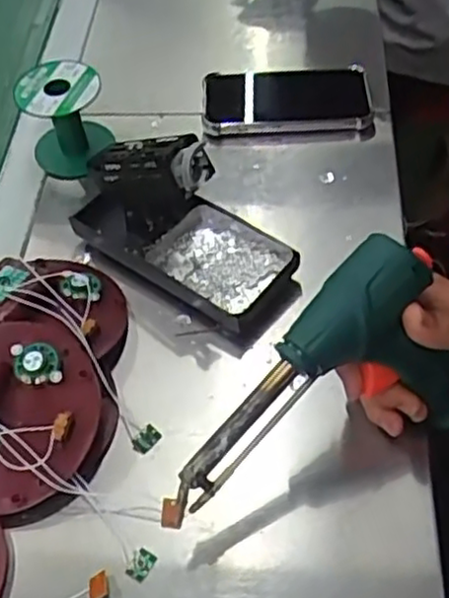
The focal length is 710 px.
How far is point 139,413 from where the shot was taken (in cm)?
47.2

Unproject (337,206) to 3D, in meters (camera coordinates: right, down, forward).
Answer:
(0.092, -0.074, 0.576)

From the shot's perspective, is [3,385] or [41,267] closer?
[3,385]

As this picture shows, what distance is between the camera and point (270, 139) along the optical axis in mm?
632

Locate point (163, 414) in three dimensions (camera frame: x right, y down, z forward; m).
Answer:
(-0.041, 0.077, 0.472)

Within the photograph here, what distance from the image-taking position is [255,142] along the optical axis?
2.086ft

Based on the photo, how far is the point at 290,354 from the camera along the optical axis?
0.38m

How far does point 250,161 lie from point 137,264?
15.9 cm

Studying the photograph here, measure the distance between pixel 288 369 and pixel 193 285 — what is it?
0.17 m

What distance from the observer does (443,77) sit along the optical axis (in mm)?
995

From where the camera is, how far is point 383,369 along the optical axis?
407 mm

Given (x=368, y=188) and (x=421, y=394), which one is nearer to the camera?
(x=421, y=394)

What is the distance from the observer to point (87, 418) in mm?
442

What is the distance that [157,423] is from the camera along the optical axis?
0.47 m

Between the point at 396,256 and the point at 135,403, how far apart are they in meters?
0.21

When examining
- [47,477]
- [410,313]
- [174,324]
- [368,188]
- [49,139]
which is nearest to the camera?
[410,313]

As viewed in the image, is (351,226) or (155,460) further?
(351,226)

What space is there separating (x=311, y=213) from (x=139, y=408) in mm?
212

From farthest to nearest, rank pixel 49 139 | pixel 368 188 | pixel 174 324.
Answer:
pixel 49 139 > pixel 368 188 > pixel 174 324

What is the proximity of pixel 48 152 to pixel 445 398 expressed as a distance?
40.4 centimetres

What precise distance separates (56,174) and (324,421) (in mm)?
320

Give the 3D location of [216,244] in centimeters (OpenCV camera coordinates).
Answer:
(-0.6, -4.2, 54.7)

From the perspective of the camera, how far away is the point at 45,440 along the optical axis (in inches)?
16.87
